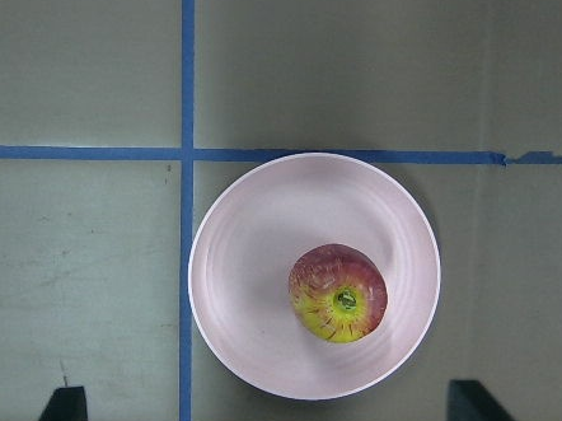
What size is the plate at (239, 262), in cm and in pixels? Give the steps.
Real size ~ 19.9 cm
Edge pixels: (188, 276), (440, 276)
Size in the image = 440 - 188 = 252 px
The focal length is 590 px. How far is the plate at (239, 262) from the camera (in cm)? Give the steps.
Distance from the camera = focal length * real size / size in the image = 590 * 19.9 / 252 = 46.6 cm
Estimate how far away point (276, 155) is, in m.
0.481
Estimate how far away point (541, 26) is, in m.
0.468
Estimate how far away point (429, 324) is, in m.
0.468
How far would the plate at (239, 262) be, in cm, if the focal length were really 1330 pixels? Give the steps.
Distance from the camera = focal length * real size / size in the image = 1330 * 19.9 / 252 = 105.0 cm
